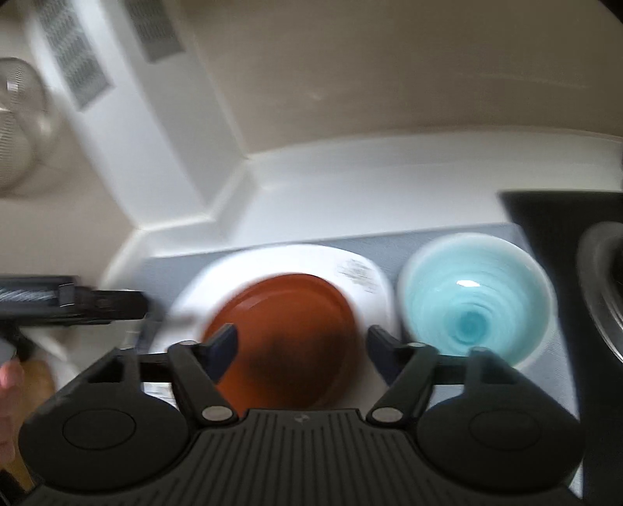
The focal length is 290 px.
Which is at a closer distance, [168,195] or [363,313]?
[363,313]

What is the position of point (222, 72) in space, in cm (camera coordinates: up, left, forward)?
(26.5, 11.8, 33.7)

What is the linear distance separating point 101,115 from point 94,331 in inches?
10.74

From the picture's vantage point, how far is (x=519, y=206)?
0.915 ft

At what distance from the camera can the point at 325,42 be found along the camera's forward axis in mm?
290

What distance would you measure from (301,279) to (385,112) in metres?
0.26

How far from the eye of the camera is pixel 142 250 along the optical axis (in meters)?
0.39

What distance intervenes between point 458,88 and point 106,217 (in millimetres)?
513

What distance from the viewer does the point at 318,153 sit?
16.10 inches

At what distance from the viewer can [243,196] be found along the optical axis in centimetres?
42.3

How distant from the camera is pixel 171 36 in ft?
0.84

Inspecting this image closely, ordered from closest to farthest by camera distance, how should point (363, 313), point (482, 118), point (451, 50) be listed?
point (363, 313), point (451, 50), point (482, 118)

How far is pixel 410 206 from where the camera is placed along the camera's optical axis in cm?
33.4

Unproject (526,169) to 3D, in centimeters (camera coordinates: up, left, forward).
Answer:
(13.0, -31.4, 31.4)

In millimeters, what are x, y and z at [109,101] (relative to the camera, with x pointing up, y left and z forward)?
(183, 226, 240)

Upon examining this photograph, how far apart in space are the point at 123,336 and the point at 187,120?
0.937 ft

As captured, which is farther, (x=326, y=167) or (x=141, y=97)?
(x=326, y=167)

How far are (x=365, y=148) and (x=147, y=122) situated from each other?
11.39 inches

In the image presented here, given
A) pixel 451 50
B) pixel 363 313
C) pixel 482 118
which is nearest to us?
pixel 363 313

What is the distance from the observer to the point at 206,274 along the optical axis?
303mm

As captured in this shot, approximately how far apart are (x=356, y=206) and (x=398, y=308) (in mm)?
162

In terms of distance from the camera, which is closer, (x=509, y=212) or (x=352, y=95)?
(x=509, y=212)

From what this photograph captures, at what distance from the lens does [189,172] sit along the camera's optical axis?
1.053ft
